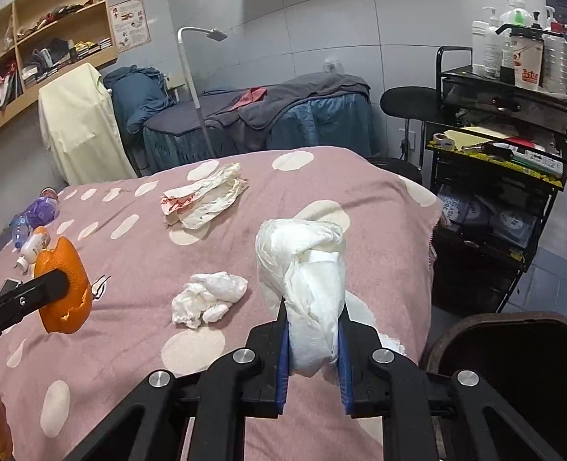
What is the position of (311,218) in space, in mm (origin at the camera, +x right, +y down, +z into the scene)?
(30, -13, 300)

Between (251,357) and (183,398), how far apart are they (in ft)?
0.081

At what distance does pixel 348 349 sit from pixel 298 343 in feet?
0.059

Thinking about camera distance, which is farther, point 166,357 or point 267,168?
point 267,168

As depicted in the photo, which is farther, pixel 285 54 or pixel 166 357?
pixel 285 54

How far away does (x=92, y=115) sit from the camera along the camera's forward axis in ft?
3.950

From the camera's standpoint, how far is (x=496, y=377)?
255 millimetres

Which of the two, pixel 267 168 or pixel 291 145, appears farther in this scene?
pixel 291 145

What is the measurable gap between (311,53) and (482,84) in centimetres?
109.3

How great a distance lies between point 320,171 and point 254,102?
2.093 ft

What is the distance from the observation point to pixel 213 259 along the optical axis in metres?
0.337

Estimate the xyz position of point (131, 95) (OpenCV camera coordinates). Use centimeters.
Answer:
(-134.5, -115.9, 194.8)

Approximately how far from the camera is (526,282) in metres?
0.859

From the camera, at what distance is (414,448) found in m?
0.040

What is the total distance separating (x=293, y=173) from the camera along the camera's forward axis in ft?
1.302

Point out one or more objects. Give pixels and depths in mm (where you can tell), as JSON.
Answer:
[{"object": "white tissue wad", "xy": [304, 287], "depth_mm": 101}, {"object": "phone", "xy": [8, 287]}]

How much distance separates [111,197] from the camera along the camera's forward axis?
26.99 inches

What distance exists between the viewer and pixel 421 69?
0.909 metres
